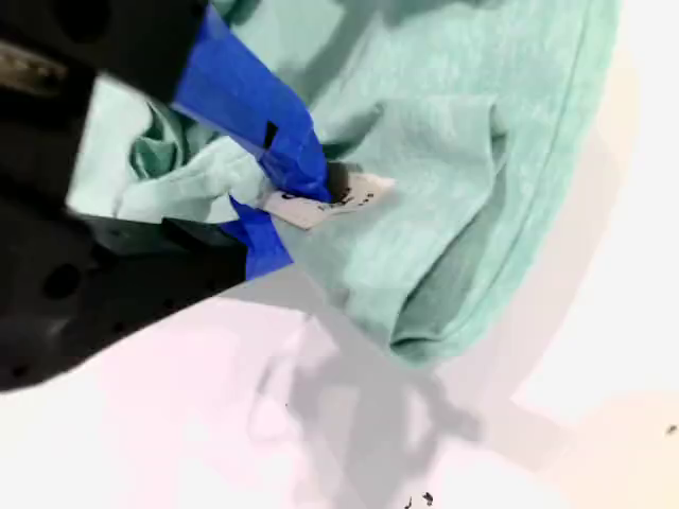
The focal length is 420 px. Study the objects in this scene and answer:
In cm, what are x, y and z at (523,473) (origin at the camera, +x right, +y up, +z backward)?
(4.5, -5.3, -10.2)

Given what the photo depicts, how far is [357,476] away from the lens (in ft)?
0.426

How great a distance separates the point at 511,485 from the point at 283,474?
8.1 centimetres

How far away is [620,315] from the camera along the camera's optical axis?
9.3cm

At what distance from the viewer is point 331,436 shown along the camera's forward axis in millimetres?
137

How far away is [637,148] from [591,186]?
12 mm

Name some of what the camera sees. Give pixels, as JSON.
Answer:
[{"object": "small white label", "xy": [331, 200]}, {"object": "tshirt", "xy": [467, 159]}]

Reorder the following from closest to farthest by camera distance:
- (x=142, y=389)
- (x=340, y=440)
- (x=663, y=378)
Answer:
(x=663, y=378) → (x=340, y=440) → (x=142, y=389)

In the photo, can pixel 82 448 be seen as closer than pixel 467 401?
No

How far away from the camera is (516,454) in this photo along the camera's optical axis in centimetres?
10.4

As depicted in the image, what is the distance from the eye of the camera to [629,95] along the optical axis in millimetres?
96

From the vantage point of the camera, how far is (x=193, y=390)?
0.604ft

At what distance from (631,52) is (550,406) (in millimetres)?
86

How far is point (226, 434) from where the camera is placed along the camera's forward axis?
0.556 feet

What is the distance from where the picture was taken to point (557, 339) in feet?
0.330

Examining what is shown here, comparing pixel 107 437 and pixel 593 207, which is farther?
pixel 107 437

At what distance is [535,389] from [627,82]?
0.076 metres

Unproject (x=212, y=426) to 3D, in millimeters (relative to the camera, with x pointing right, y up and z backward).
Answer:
(-55, -70, -175)
